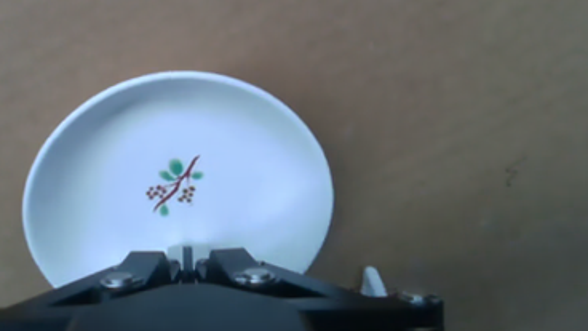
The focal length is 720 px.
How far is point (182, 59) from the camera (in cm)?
23.7
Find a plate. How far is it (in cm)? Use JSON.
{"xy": [181, 163], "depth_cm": 22.5}
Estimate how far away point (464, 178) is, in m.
0.267
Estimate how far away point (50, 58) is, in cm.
23.3
